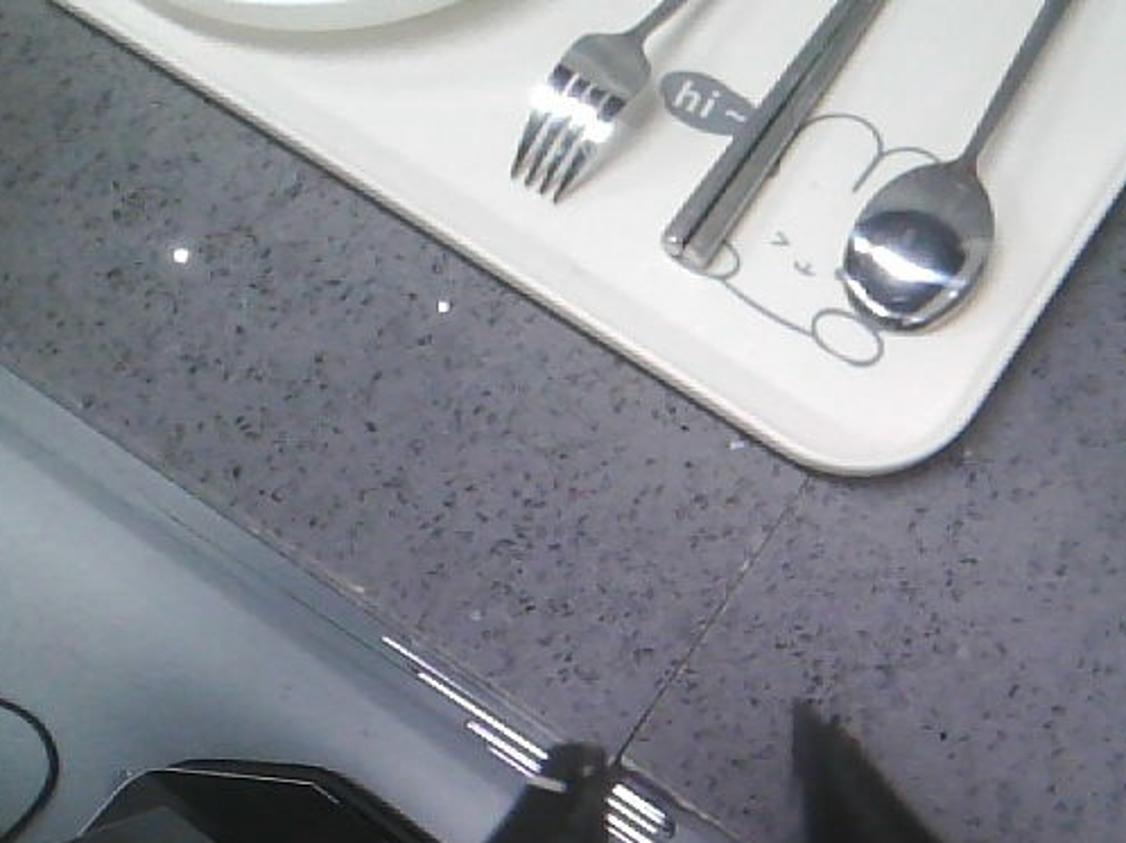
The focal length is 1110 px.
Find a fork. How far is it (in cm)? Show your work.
Pixel: (602, 73)
Endpoints: (560, 61), (623, 105)
Size in pixels = √((623 − 560)² + (105 − 61)²) = 77 px
Real size ≈ 2.2 cm
Distance from the camera = focal length × real size ÷ size in pixels = 1110 × 2.2 ÷ 77 = 31.7 cm
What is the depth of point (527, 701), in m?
0.265
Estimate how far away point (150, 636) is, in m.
1.026
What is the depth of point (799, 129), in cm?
32.1
